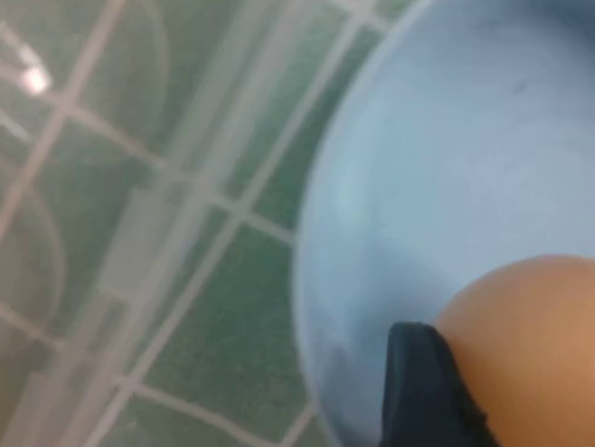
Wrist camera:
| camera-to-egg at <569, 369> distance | 4 inches |
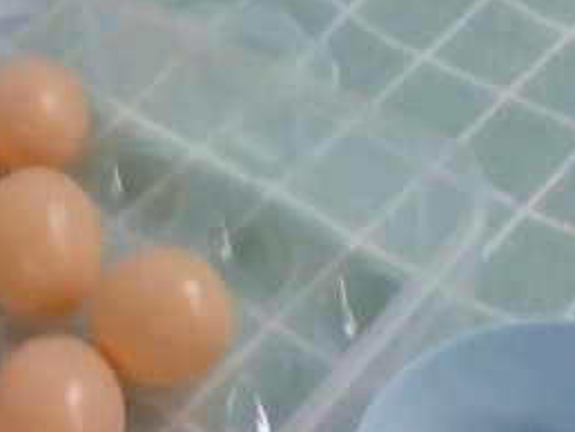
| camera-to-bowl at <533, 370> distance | 16 inches |
